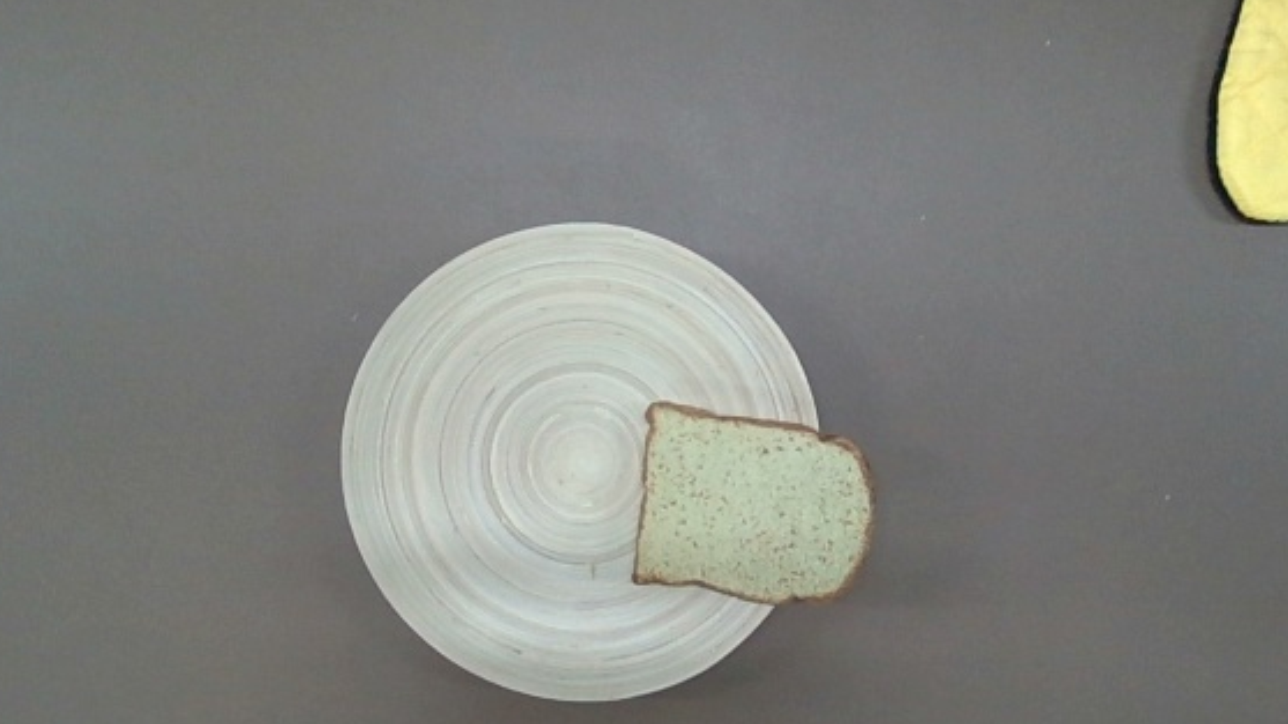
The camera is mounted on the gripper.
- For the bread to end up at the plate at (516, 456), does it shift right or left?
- Left.
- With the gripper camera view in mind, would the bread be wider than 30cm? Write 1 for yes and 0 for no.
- 0
